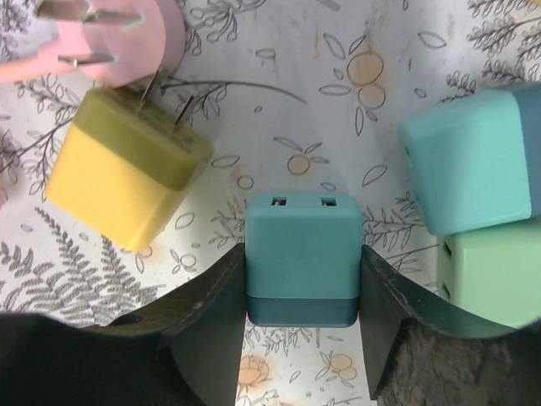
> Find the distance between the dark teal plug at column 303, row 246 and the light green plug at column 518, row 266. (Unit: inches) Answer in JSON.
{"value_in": 2.9}
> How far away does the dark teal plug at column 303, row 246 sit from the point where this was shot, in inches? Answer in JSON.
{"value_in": 4.9}
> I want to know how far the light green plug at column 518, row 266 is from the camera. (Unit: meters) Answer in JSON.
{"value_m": 0.114}
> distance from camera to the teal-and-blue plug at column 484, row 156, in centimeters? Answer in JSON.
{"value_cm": 10.2}
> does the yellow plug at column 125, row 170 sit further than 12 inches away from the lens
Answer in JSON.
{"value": false}
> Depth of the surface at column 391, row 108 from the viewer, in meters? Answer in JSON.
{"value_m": 0.129}
